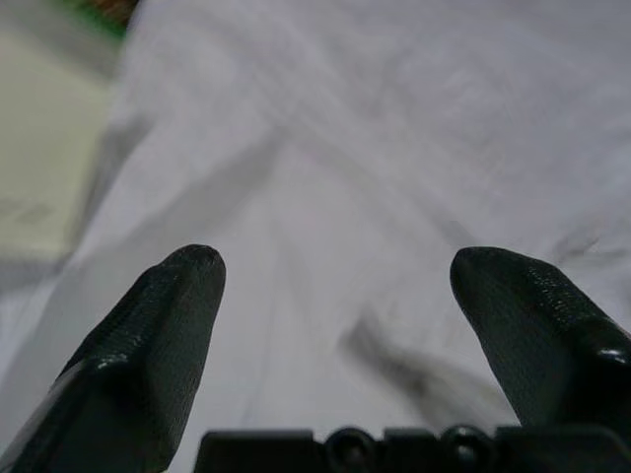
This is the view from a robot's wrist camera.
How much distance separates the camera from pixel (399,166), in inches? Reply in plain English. In this image, the depth of pixel (399,166) is roughly 16.6 in.
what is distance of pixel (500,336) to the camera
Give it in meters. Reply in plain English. The estimated depth of pixel (500,336) from the camera is 0.080 m.
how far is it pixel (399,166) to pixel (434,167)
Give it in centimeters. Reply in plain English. Between pixel (399,166) and pixel (434,167), the distance is 3.7 cm.
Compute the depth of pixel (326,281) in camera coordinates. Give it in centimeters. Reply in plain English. Relative to the camera, pixel (326,281) sits at a depth of 32.8 cm.
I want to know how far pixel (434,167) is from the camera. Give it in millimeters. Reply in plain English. In this image, the depth of pixel (434,167) is roughly 423 mm.
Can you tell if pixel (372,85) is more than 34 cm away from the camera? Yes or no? Yes.
